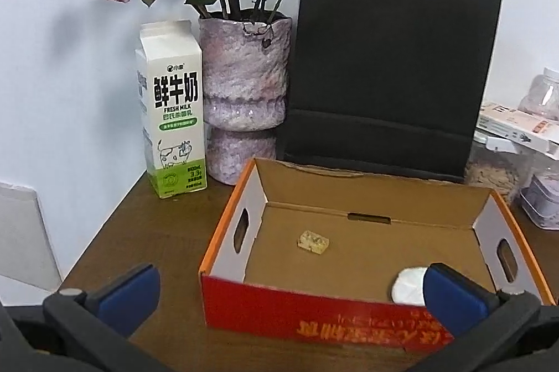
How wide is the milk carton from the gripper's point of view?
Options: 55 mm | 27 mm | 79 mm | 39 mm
79 mm
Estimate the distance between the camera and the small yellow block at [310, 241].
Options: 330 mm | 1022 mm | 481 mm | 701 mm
481 mm
